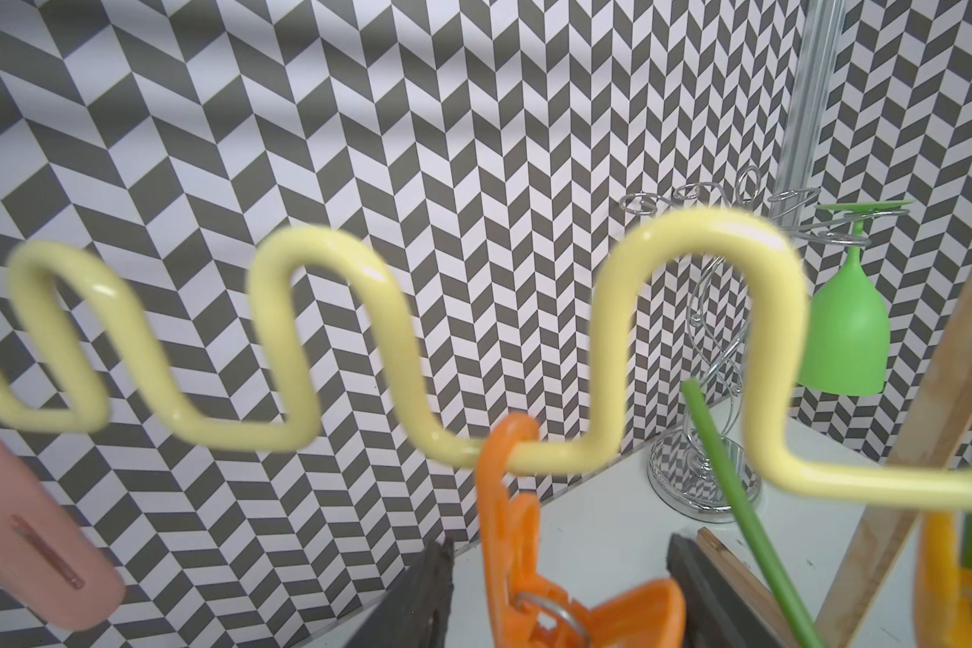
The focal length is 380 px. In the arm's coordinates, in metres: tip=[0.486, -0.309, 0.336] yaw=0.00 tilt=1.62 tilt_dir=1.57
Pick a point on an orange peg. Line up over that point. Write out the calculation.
Orange peg: at (518, 551)
Going straight down, the gripper lands at: (540, 547)
Error right in the image ≈ -0.003 m
Error up in the image ≈ -0.012 m
Image right, in the arm's axes = (cos(yaw), sin(yaw)) = (cos(0.00), sin(0.00)) = (1.000, 0.000)
Image up, in the arm's axes = (-sin(yaw), cos(yaw)) = (0.000, 1.000)
Move = error right × image right + error up × image up = -0.003 × (1.000, 0.000) + (-0.012) × (0.000, 1.000) = (-0.003, -0.012) m
New position = tip + move = (0.486, -0.309) + (-0.003, -0.012) = (0.483, -0.321) m
Distance to move = √((-0.003)² + (-0.012)²) = 0.012 m
Lined up to begin with (within 0.02 m)? 0.012 < 0.02, so yes
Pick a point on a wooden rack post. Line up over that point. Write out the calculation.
Wooden rack post: at (959, 381)
Going straight down, the gripper lands at: (540, 547)
Error right in the image ≈ 0.227 m
Error up in the image ≈ 0.112 m
Image right, in the arm's axes = (cos(yaw), sin(yaw)) = (cos(0.00), sin(0.00)) = (1.000, 0.000)
Image up, in the arm's axes = (-sin(yaw), cos(yaw)) = (0.000, 1.000)
Move = error right × image right + error up × image up = 0.227 × (1.000, 0.000) + 0.112 × (0.000, 1.000) = (0.227, 0.112) m
New position = tip + move = (0.486, -0.309) + (0.227, 0.112) = (0.713, -0.197) m
Distance to move = √(0.227² + 0.112²) = 0.253 m
Lined up to begin with (within 0.02 m)? 0.253 ≥ 0.02, so no
